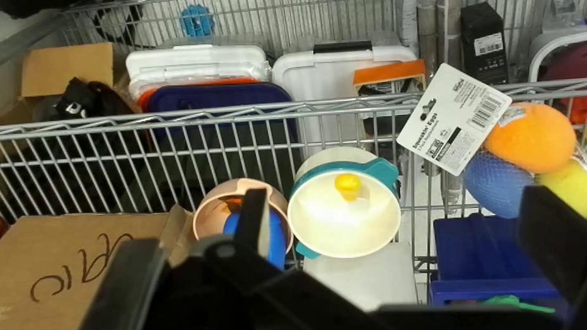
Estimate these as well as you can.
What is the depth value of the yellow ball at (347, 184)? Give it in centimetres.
48 cm
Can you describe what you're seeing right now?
I see wire shelves holding storage containers, cardboard boxes, pots and colorful toys, with my dark gripper in the foreground.
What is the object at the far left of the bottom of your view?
It is a brown cardboard box with black handwriting on it.
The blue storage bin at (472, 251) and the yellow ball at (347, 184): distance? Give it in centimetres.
16 cm
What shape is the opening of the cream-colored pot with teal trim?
Round
